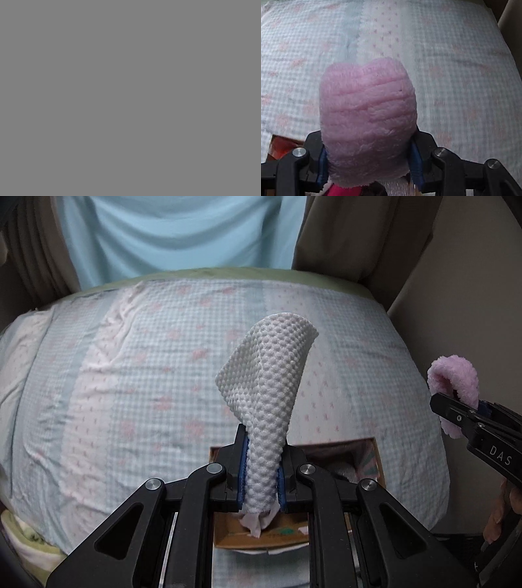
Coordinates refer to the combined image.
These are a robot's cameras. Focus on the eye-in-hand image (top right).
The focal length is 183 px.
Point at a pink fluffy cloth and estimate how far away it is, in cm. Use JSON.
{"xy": [368, 111], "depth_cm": 8.8}
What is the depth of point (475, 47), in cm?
52.4
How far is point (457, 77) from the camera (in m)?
0.478
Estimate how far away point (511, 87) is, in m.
0.429
